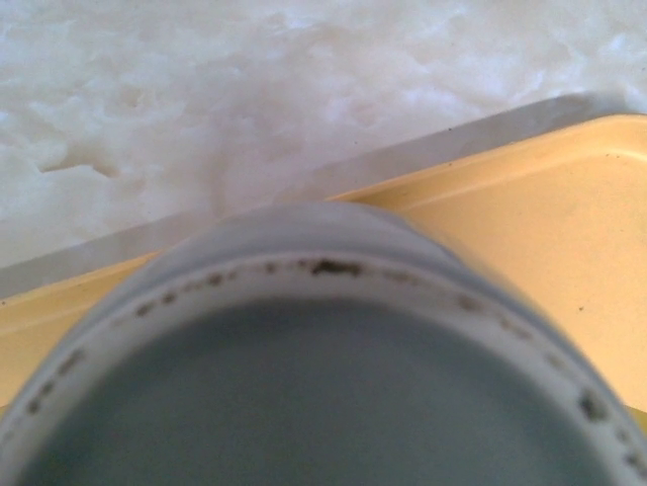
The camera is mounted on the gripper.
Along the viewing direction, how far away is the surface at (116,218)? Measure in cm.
14.2 centimeters

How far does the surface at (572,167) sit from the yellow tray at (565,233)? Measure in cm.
2.2 centimeters

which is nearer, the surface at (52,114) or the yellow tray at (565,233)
The yellow tray at (565,233)

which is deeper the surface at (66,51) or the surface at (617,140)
The surface at (66,51)

